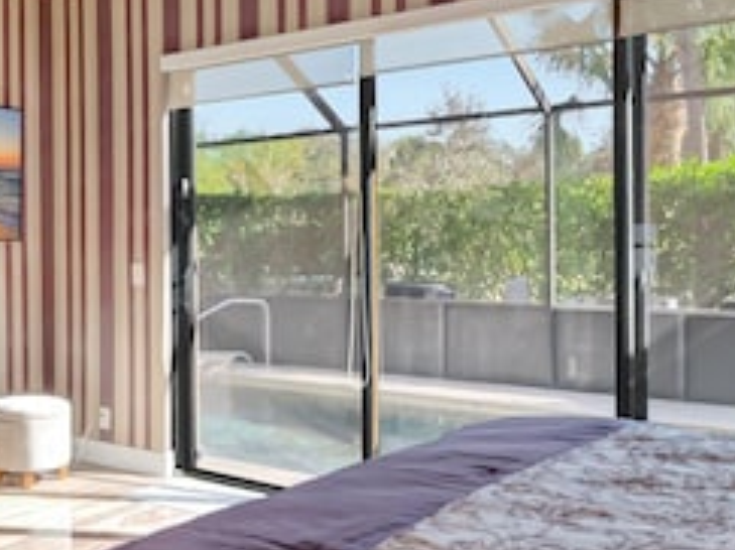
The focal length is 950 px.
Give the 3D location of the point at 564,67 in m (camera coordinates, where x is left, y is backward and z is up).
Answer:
(-0.74, -4.01, 0.83)

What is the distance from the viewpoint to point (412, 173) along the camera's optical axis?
4.41m

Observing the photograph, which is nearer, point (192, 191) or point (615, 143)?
point (615, 143)

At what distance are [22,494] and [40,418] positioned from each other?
38 cm

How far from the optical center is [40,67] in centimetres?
532

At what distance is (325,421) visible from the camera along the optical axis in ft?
15.6

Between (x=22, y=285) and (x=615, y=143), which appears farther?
(x=22, y=285)

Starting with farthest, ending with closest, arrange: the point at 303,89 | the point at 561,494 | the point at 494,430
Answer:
1. the point at 303,89
2. the point at 494,430
3. the point at 561,494

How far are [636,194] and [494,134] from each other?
0.64 m

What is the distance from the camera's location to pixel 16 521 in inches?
161

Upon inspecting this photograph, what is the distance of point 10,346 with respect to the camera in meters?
5.32

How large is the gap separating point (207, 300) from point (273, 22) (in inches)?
57.9

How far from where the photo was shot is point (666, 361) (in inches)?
153

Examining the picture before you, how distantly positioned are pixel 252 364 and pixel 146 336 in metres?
0.60

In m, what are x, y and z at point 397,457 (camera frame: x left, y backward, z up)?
(-0.05, -2.29, -0.42)

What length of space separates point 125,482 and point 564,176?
2621mm

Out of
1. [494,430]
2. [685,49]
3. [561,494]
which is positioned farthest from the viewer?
[685,49]

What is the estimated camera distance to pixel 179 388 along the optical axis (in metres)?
5.01

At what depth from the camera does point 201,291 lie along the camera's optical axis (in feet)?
16.3

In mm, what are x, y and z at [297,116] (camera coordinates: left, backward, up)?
(356, -4664, 778)

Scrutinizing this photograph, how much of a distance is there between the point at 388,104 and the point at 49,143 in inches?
83.7

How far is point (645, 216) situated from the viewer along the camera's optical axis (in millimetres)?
3887

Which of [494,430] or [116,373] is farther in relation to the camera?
[116,373]
